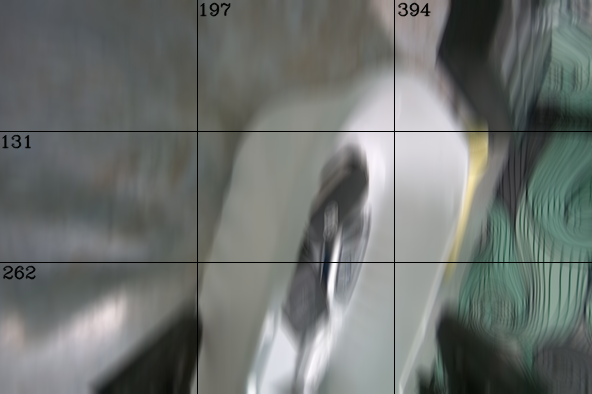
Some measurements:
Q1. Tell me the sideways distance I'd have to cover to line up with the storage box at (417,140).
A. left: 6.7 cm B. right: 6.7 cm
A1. B.

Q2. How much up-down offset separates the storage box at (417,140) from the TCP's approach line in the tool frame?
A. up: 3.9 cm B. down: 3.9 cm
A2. A.

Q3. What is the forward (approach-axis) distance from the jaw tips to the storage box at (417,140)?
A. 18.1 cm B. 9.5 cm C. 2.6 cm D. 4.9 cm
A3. B.

